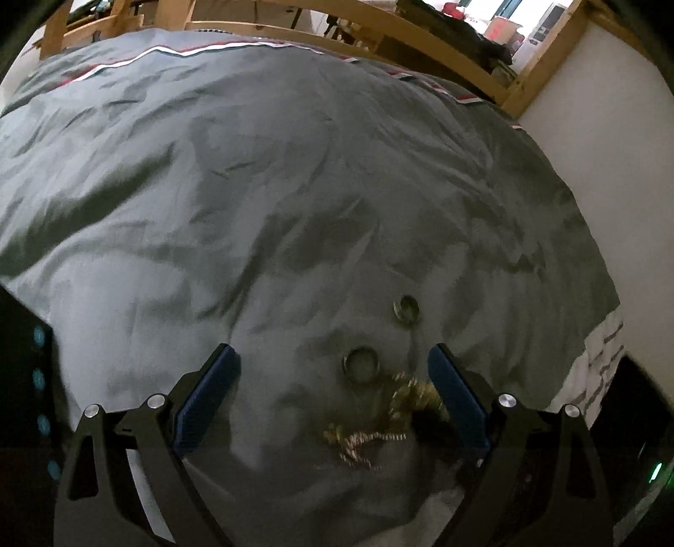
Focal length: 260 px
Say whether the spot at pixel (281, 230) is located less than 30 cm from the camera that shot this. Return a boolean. True
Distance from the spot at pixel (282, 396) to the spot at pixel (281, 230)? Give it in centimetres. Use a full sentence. The actual distance between the spot at pixel (281, 230) and the spot at pixel (282, 396) is close to 9.0 cm.
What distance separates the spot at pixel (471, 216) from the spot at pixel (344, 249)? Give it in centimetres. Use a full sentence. In the real scene, the spot at pixel (471, 216) and the spot at pixel (344, 249) are separated by 16.7 cm, point to point.
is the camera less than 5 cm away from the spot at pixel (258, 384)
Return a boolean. False
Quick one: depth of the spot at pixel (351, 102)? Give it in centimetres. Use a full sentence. Seen from the camera, the spot at pixel (351, 102) lies at a depth of 24.2 cm.
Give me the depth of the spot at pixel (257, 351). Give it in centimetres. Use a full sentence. The camera sees the spot at pixel (257, 351) at a depth of 11.6 cm.
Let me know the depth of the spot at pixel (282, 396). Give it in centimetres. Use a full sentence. The range from the camera to the spot at pixel (282, 396) is 11.1 cm.
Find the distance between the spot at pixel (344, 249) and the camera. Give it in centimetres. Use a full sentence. From the lens, the spot at pixel (344, 249) is about 16.3 cm away.
